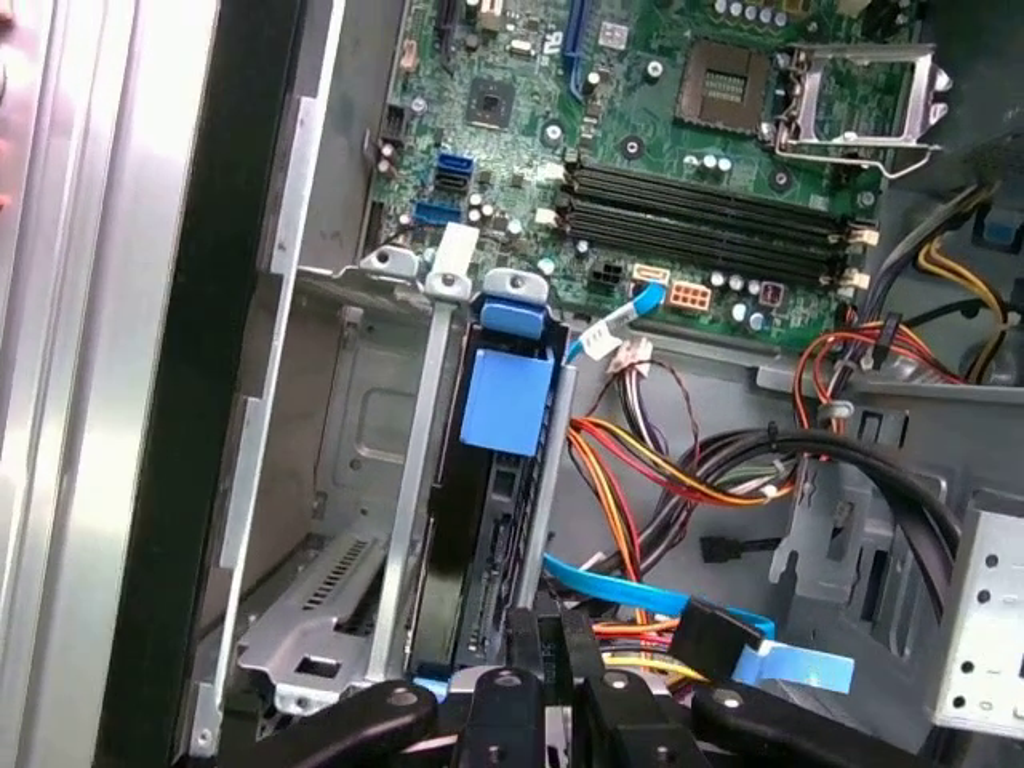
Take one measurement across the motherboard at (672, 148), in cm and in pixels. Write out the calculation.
Real size ≈ 24.3 cm
Edge pixels: (387, 105), (884, 180)
Size in pixels = sqrt((884 - 387)^2 + (180 - 105)^2) = 503 px
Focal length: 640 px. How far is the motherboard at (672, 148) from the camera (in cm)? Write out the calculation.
Distance from the camera = focal length * real size / size in pixels = 640 * 24.3 / 503 = 30.9 cm
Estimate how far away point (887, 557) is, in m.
0.32
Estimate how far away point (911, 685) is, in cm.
22.8
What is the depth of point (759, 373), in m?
0.32
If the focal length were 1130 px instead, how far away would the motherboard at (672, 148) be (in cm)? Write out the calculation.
Distance from the camera = focal length * real size / size in pixels = 1130 * 24.3 / 503 = 54.6 cm
